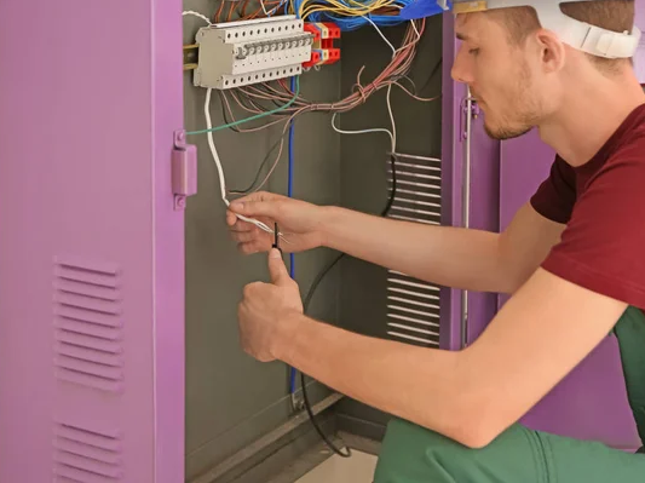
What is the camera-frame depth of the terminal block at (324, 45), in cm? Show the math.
Edge pixels: (320, 22), (320, 66)
Actual span parallel to the image plane ≈ 9.3 cm
Apparent span = 66 - 22 = 44 px
Focal length ≈ 1040 px
Depth = focal length * actual span / apparent span = 1040 * 9.3 / 44 = 219.8 cm
